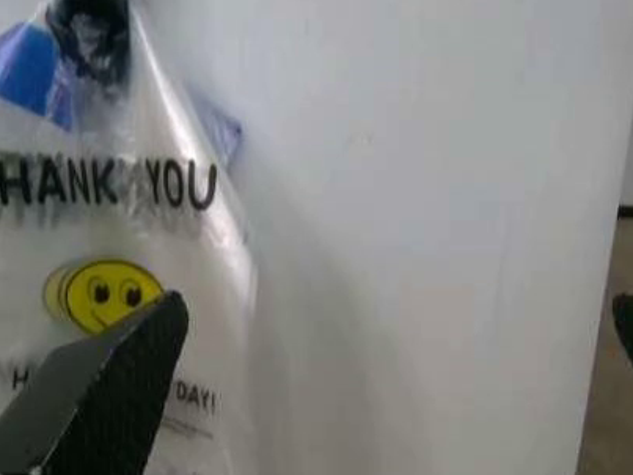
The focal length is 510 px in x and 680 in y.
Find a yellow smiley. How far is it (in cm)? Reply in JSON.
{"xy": [91, 294], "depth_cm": 47.6}
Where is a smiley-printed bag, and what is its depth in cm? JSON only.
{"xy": [68, 197], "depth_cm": 45.6}
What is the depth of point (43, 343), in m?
0.482
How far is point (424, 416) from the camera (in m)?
0.570
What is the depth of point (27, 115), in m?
0.434
